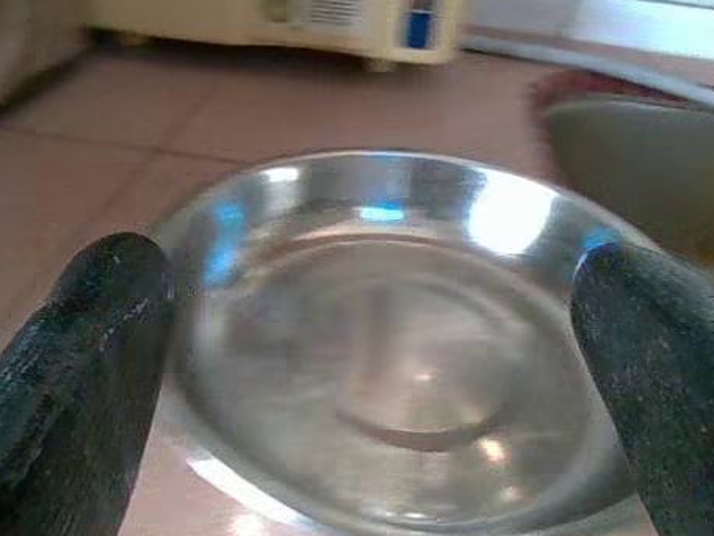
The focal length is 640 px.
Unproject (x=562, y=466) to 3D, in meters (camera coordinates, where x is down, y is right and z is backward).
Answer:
(0.053, 0.055, -0.171)

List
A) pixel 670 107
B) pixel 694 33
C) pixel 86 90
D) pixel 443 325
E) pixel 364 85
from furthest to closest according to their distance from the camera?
pixel 694 33 → pixel 670 107 → pixel 364 85 → pixel 86 90 → pixel 443 325

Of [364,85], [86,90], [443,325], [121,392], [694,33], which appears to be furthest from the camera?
[694,33]

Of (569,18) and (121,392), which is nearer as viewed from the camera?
(121,392)

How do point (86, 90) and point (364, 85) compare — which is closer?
point (86, 90)

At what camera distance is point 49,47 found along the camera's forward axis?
1.006 feet

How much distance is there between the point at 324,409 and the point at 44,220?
0.136 meters

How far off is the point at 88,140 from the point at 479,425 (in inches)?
8.54

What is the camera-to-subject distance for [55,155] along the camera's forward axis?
0.272 metres

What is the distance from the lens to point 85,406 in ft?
0.219

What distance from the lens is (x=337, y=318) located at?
209 millimetres

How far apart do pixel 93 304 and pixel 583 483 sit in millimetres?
136

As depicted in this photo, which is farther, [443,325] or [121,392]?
[443,325]

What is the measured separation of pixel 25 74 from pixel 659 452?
1.021ft

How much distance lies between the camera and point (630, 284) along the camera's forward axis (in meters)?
0.088

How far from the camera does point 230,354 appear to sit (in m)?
0.191

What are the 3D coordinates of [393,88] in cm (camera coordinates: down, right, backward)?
(-10.6, 2.1, -37.0)

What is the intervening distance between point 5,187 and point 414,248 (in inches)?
6.54

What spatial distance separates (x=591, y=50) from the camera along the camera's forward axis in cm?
46.9

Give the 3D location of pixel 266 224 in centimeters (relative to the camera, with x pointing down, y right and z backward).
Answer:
(-1.6, -3.3, -22.9)

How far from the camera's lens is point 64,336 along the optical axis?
7.1cm

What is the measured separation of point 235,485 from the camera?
0.157 m

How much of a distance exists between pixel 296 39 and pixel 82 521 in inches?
12.29
